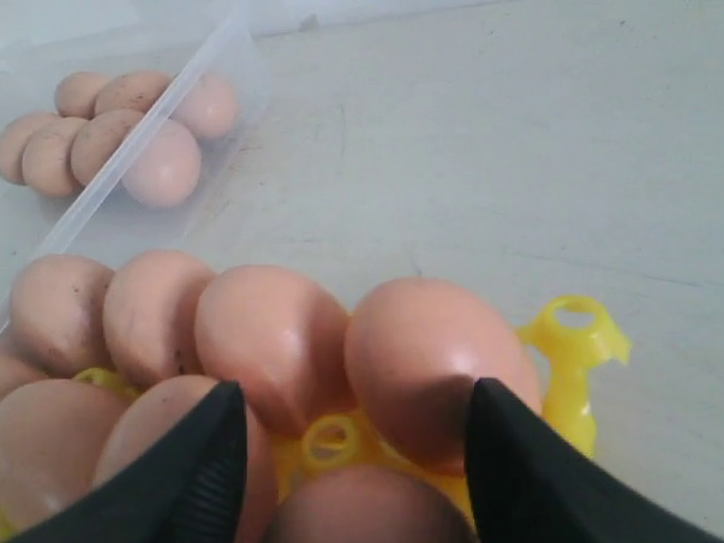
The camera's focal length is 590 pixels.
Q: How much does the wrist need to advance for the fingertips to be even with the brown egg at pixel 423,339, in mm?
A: 15
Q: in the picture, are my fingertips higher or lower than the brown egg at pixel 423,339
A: Lower
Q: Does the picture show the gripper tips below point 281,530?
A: No
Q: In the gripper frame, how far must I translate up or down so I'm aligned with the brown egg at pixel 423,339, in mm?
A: up by 11
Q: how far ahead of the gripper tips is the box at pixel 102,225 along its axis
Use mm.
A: 181
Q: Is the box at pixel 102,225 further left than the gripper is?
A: Yes
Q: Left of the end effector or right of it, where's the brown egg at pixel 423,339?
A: right
